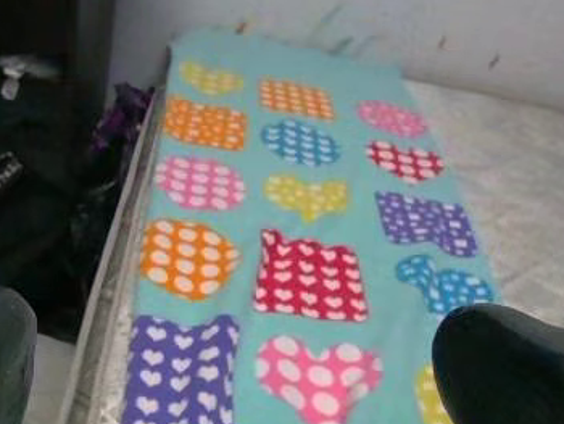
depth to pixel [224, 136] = 101.5 centimeters
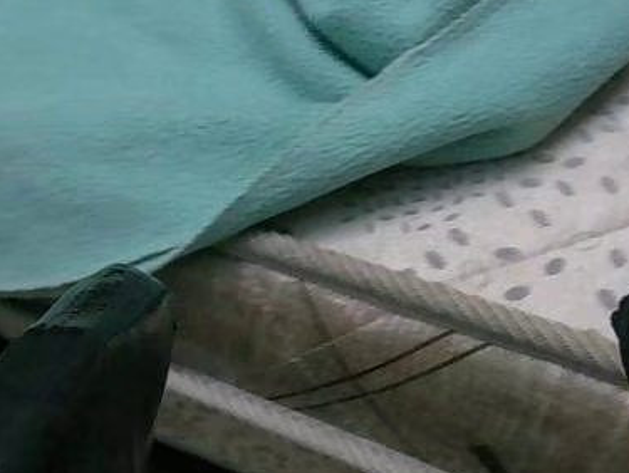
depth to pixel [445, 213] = 24.5 centimeters
